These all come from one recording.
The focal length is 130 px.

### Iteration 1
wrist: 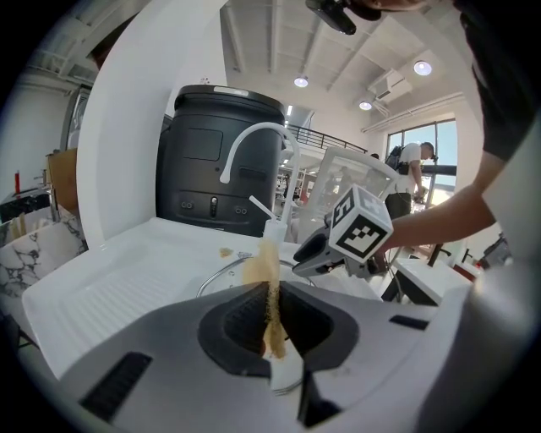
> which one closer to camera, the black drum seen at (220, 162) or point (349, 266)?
Point (349, 266).
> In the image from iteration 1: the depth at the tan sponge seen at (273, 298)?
94 mm.

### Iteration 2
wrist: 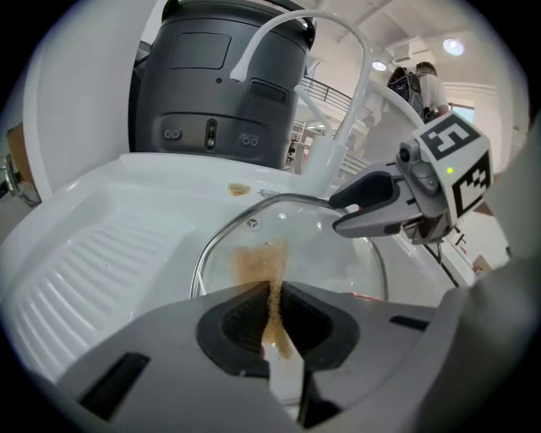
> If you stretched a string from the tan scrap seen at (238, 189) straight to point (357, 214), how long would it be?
183 mm.
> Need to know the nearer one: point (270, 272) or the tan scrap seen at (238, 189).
Point (270, 272).
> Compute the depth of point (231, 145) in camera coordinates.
357 mm.

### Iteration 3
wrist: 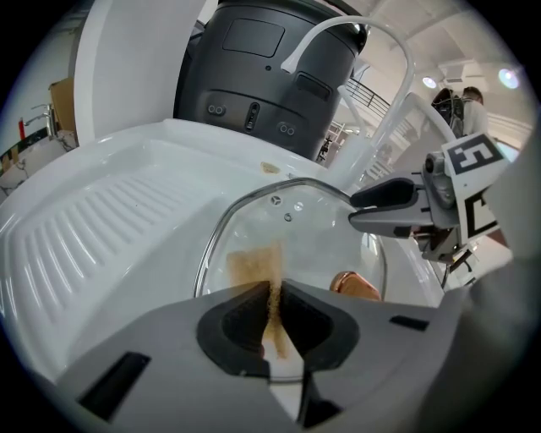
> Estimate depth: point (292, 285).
94 mm.
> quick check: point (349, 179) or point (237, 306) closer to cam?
Point (237, 306).
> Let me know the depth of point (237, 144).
247 mm.
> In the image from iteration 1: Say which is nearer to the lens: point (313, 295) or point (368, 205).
Point (313, 295).
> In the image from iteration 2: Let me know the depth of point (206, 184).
203 mm.

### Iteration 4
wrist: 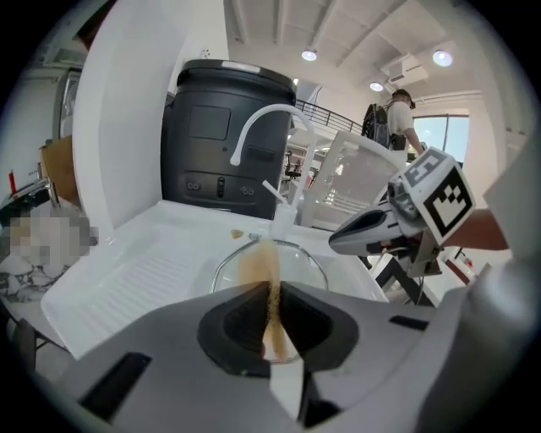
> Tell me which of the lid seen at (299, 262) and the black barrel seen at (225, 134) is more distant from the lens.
The black barrel.
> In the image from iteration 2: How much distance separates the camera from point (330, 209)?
209 mm.
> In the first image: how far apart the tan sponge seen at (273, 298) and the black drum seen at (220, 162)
520 mm.
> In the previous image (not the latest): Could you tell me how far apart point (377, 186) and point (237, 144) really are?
275 mm.
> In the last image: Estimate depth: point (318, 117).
4435 mm.
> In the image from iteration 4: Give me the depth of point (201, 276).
276 mm.
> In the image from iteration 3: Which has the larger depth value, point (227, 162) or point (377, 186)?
Point (227, 162).
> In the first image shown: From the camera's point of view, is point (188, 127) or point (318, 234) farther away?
Point (188, 127).
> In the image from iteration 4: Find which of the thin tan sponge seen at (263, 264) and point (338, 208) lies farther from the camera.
Point (338, 208).
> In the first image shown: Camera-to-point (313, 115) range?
4617 mm.
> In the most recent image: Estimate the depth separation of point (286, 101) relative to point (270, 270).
323 mm.
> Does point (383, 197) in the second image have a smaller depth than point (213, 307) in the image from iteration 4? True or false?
False.
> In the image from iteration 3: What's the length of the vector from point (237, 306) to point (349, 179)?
225 mm.
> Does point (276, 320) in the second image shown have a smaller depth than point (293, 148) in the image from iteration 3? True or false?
True.
